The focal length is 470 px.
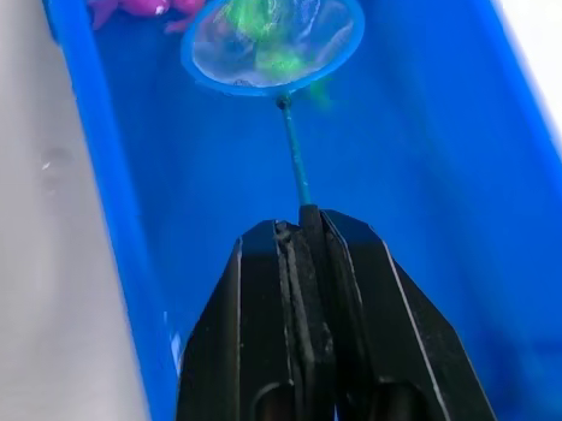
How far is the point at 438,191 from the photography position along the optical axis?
9.41 inches

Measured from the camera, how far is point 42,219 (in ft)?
0.619

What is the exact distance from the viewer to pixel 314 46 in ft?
0.617

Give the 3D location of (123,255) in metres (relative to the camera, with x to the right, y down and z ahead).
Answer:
(-0.046, 0.013, 0.135)

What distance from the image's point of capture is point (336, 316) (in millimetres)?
69

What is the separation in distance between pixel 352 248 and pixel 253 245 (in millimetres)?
16

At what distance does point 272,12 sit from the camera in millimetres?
193

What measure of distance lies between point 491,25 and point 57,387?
0.233m

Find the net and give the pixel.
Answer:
(272,36)

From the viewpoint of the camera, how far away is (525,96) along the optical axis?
0.651ft

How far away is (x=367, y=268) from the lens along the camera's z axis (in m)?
0.069

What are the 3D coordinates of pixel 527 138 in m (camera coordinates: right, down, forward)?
(0.105, -0.031, 0.199)

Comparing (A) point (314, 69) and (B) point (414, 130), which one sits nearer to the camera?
(A) point (314, 69)

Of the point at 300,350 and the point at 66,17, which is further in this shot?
the point at 66,17

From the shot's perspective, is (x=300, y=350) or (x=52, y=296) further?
(x=52, y=296)

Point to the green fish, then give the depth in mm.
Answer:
[256, 17], 194 mm

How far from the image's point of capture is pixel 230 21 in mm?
195

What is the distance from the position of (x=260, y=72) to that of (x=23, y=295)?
13.0 cm
